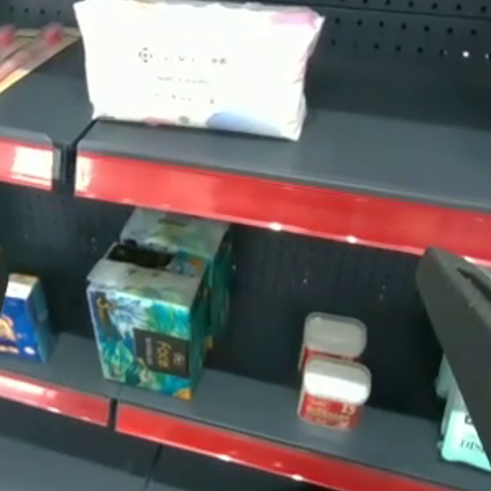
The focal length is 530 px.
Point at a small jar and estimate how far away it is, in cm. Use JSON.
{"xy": [337, 381], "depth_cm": 67.3}
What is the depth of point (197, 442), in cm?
71.7
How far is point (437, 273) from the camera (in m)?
0.11
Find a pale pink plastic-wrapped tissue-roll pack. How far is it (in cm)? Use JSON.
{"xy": [196, 63], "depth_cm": 44.5}
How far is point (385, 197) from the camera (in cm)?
41.8
